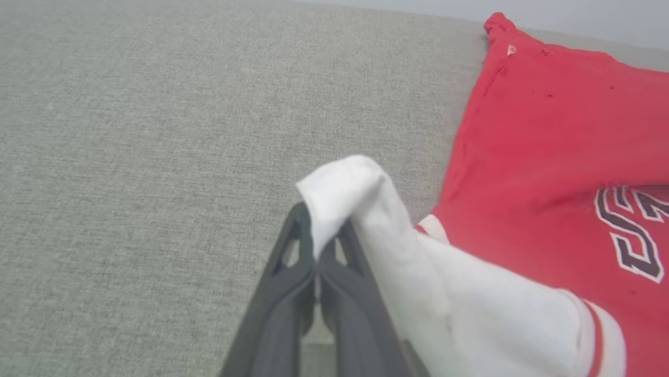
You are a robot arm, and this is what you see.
**How far from the camera would you say point (x=162, y=220) is?**
Approximately 19.0 centimetres.

**Measured from the camera, is point (x=362, y=79) farther than point (x=657, y=174)? (yes/no)**
Yes

**Looking at this photo, is point (x=157, y=155) farther from the camera than point (x=182, y=3)? (yes/no)**
No

**Based on this photo, what's the distance between point (x=657, y=174) and point (x=18, y=137)?**
I'd say 36.1 centimetres.

**What's the camera's distance to point (x=196, y=190)?**
It's roughly 20.4 centimetres from the lens.

**So how far is point (x=182, y=3) from point (x=157, y=155)?**
Best guess: 23.4 centimetres.

**In this photo, does point (x=18, y=137) lie less than 50 centimetres from the point the shot was taken from? (yes/no)**
Yes

